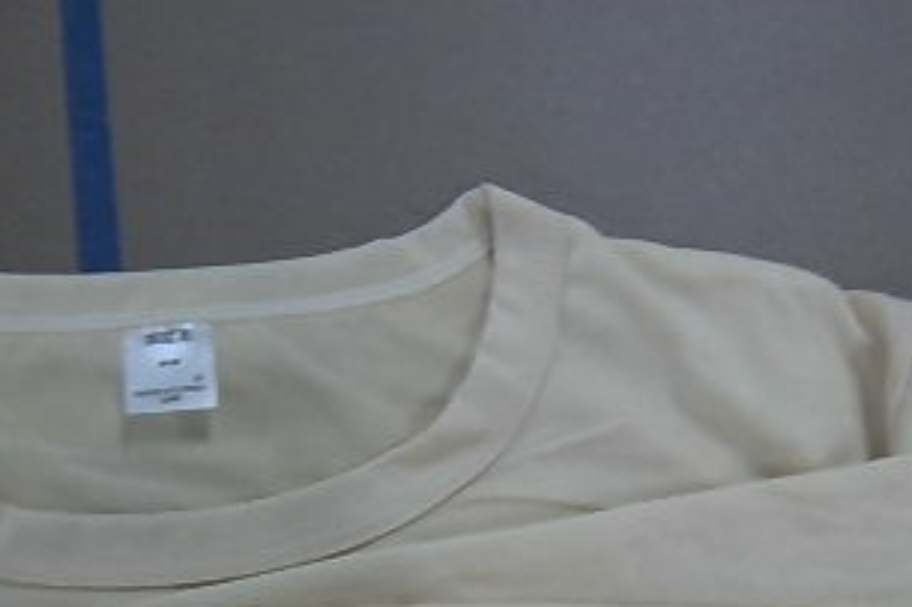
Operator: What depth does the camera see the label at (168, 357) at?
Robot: Roughly 34 cm.
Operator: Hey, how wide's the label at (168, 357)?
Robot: roughly 2 cm
